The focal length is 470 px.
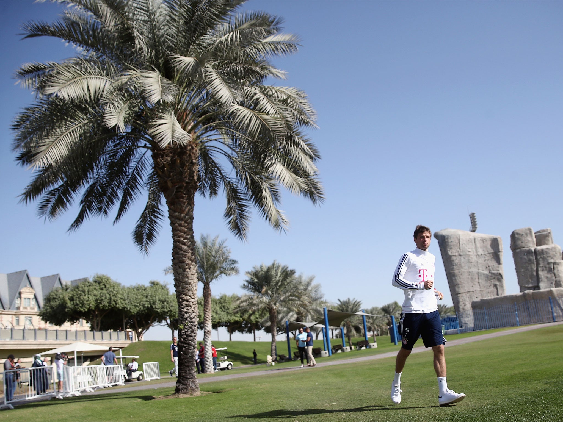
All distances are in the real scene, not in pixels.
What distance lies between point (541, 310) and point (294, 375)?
22370 mm

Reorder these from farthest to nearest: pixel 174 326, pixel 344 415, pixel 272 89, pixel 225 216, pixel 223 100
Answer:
pixel 174 326
pixel 225 216
pixel 272 89
pixel 223 100
pixel 344 415

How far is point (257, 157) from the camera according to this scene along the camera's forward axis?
42.8 ft

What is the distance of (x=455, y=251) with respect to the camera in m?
34.3

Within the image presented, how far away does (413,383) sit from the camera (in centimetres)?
755

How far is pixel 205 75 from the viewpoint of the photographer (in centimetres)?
1143

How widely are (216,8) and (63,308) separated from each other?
5137cm

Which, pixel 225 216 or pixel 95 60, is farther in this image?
pixel 225 216

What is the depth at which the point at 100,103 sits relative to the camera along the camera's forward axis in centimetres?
1193

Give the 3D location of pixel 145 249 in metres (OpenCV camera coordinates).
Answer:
(-4.61, 1.29, 16.03)

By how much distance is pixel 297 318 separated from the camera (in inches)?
1889

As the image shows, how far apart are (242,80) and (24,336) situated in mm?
40232

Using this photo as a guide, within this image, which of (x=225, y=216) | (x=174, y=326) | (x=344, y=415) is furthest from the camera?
(x=174, y=326)

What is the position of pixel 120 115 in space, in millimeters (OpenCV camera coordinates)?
(-3549, -2109, 10414)

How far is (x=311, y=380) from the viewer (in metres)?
11.1

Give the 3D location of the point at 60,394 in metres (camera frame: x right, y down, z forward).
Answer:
(-7.41, 6.15, 15.88)

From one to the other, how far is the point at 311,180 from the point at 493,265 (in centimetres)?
2538

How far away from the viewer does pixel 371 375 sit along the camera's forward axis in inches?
420

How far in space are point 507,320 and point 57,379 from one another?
87.9ft

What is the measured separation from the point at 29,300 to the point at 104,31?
69.3 meters

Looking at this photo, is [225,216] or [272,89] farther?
[225,216]

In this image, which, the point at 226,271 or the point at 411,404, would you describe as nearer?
the point at 411,404

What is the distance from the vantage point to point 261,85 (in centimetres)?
1264
